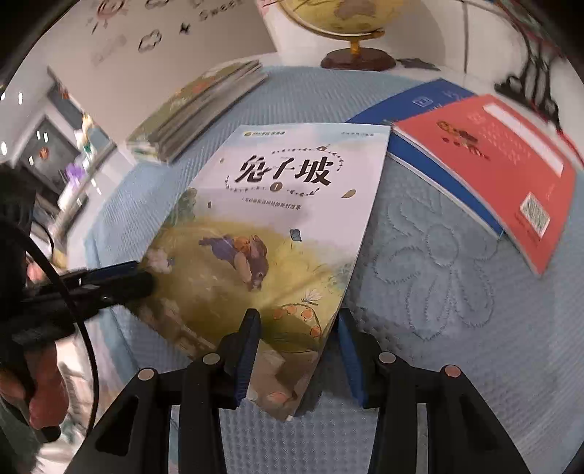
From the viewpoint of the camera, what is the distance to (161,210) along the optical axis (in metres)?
0.206

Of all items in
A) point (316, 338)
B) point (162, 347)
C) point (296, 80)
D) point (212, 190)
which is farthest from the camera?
point (296, 80)

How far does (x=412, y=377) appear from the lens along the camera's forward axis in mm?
61

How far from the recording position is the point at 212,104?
24.6 cm

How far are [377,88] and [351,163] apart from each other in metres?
0.163

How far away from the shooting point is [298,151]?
0.571 feet

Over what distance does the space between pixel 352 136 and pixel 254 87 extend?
24.4cm

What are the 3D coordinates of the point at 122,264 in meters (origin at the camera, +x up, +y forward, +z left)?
(-0.004, 0.152, 0.148)

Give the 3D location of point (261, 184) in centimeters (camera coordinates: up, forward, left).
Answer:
(5.9, 16.9, 2.6)

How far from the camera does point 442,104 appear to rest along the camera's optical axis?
6.33 inches

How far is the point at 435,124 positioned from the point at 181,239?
0.797ft

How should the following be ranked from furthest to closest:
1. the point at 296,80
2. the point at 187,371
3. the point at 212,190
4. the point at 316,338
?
1. the point at 296,80
2. the point at 212,190
3. the point at 316,338
4. the point at 187,371

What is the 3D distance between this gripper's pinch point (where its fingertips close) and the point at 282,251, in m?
0.043

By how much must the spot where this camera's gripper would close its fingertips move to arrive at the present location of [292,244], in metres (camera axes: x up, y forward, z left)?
(0.045, 0.008, 0.002)

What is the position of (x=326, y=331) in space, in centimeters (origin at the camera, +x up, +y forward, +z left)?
(-3.7, 11.1, -1.6)

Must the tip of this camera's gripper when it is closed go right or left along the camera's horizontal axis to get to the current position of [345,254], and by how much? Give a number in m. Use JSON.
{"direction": "right", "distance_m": 0.028}

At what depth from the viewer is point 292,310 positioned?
0.119 metres

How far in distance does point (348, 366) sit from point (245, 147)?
8.19 inches

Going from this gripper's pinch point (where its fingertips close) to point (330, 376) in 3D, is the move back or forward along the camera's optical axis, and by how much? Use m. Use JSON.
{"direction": "back", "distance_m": 0.022}

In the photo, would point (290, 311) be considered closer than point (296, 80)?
Yes

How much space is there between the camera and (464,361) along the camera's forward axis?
8.8cm

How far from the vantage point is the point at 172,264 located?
15.3cm

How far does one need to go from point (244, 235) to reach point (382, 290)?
0.095 meters

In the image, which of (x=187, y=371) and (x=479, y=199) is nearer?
(x=187, y=371)

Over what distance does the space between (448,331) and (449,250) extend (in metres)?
0.050

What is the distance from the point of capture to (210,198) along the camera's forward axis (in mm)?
179

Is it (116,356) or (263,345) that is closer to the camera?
(263,345)
